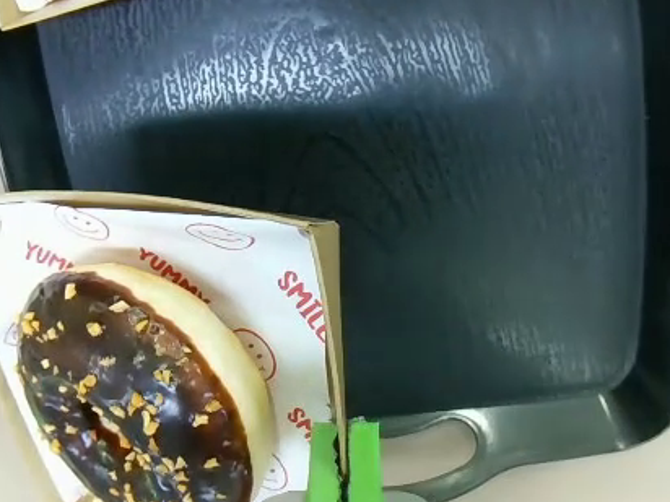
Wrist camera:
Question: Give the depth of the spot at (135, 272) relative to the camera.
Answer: Somewhere near 13.9 centimeters.

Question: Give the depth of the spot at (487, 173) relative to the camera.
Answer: Somewhere near 23.2 centimeters.

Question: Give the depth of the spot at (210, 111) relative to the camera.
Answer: Somewhere near 23.1 centimeters.

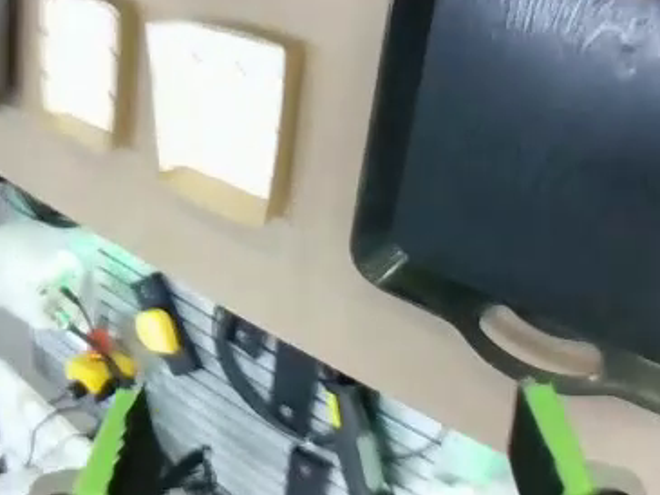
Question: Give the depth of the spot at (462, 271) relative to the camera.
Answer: Somewhere near 43.7 centimeters.

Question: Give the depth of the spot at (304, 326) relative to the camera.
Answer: Somewhere near 54.4 centimeters.

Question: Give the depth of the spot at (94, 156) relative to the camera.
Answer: Somewhere near 64.6 centimeters.

